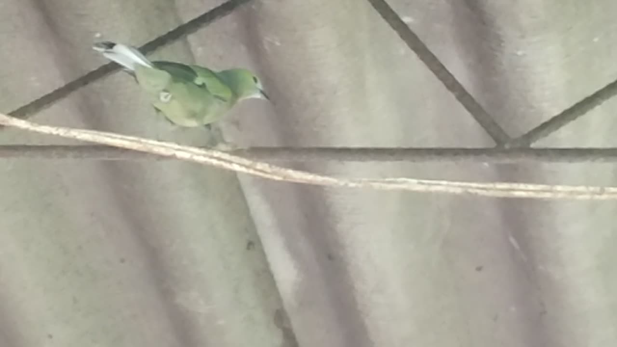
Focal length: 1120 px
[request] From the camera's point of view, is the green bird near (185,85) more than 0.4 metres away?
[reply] Yep
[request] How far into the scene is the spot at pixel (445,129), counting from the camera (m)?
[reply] About 1.006 metres
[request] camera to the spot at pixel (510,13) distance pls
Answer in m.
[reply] About 0.867 metres
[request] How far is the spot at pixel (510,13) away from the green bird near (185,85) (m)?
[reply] About 0.278 metres
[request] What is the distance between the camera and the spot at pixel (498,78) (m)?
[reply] About 0.918 metres
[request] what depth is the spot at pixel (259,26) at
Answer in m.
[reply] About 0.927 metres
